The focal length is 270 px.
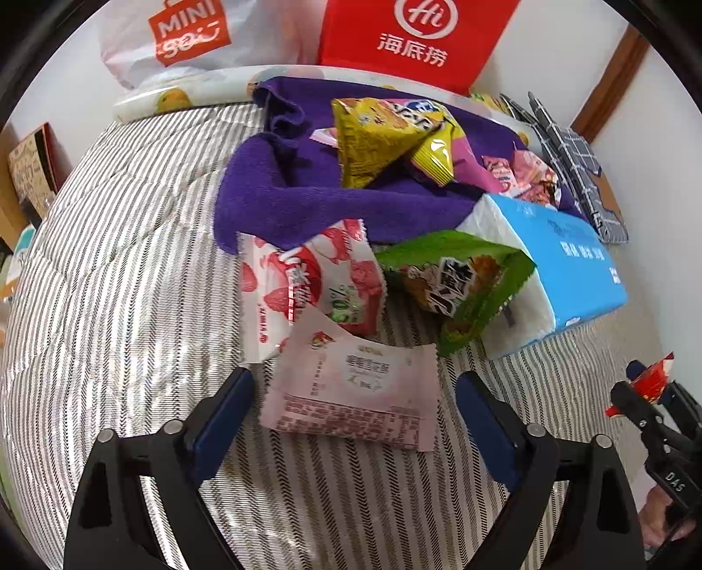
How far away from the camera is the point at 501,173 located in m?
0.21

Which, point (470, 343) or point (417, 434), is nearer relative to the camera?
point (417, 434)

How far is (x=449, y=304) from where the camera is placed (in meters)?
0.12

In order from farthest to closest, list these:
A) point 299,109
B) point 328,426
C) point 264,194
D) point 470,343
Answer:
point 299,109
point 470,343
point 264,194
point 328,426

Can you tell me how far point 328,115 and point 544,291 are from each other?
25.1cm

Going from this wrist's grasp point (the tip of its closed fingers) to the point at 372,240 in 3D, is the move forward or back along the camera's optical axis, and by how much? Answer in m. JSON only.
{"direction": "forward", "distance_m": 0.021}

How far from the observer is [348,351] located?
0.11m

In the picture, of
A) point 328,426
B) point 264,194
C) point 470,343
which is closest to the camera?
point 328,426

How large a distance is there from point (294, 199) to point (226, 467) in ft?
0.42

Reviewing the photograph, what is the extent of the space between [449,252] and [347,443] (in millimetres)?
96

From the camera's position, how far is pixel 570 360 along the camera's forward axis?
164 mm

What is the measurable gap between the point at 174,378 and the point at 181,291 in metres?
0.05

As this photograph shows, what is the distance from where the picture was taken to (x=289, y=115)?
19.2cm

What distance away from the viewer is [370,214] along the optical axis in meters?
0.14

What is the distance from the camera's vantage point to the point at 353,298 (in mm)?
121

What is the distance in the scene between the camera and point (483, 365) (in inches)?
5.68

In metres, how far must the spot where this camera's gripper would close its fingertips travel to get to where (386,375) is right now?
0.03

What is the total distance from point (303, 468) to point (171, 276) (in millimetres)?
120

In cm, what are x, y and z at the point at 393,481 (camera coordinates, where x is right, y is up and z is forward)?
(1.7, -8.4, 10.3)

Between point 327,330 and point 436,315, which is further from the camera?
point 436,315

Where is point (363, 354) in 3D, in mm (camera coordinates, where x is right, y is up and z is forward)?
(3, -23, 111)

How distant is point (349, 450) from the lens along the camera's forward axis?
107 millimetres

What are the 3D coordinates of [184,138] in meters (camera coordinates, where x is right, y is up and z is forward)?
(-0.163, 0.152, 0.185)

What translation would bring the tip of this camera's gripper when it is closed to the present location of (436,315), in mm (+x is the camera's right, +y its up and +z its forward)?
(47, 25, 23)

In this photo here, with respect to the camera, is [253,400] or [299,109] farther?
[299,109]

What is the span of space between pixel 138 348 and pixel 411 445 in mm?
142

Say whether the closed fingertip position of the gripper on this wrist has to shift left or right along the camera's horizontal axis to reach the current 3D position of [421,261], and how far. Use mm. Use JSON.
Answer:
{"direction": "right", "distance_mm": 29}
